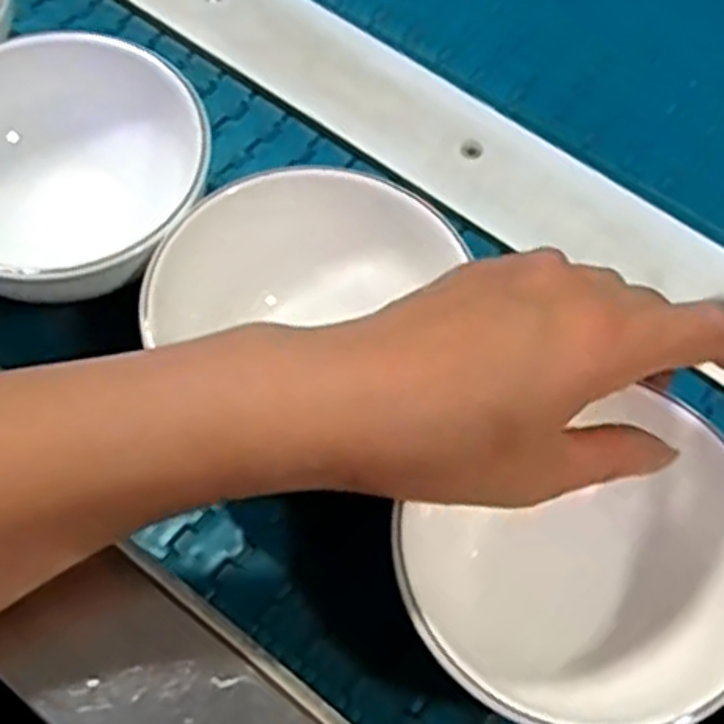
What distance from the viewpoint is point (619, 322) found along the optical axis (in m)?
0.266

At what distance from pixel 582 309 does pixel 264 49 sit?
25.0 centimetres

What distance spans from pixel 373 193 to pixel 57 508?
0.170 meters

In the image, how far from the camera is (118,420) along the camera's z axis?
25.0 centimetres

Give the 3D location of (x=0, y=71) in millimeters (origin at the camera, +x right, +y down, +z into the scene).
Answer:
(-142, -113, 378)

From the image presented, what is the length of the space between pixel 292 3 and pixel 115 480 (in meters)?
0.277

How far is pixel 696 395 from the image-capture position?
1.232 feet

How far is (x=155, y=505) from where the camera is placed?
25.9 cm

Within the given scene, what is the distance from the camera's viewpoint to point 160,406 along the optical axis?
0.825 ft

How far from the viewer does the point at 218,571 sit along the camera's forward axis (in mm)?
338

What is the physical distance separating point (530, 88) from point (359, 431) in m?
0.258

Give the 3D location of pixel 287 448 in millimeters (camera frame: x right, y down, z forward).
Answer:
(-20, 23, 250)

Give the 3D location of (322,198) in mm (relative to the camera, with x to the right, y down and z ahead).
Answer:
(-15, -59, 355)

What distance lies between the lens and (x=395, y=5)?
0.473m

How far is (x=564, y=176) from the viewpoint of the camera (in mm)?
401

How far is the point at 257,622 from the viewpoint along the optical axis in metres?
0.330

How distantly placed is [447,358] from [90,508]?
0.101 m

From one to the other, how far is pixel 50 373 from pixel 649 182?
0.904 feet
